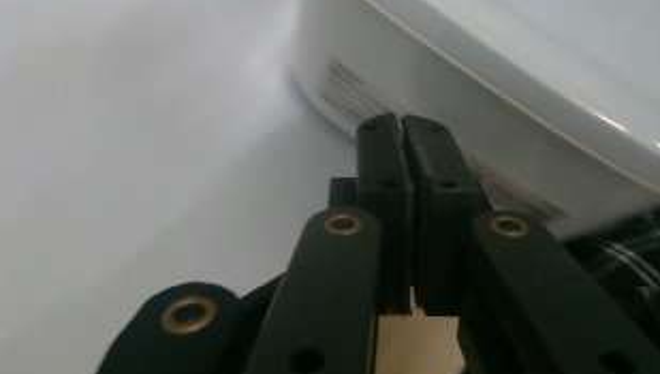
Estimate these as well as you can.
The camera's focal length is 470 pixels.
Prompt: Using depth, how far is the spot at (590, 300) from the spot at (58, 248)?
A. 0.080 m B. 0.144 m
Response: B.

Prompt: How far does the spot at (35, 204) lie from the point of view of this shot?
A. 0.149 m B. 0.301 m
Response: A.

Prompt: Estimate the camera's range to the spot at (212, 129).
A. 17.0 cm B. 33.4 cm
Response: A.

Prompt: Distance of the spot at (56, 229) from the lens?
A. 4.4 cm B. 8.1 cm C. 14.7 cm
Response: C.

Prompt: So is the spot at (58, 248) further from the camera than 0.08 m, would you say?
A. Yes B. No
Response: A.

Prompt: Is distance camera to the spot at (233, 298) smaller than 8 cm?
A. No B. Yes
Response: B.

